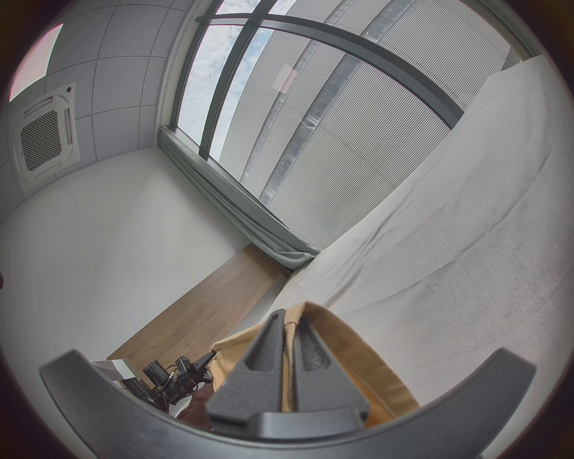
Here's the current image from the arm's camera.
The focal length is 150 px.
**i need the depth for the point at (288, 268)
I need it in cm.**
~139.7 cm

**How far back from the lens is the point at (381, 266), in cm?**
~34.8 cm

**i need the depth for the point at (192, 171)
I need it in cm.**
~142.3 cm

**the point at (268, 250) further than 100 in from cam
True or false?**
false

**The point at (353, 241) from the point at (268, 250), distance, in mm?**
~747 mm

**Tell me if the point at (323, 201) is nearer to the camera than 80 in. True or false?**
true

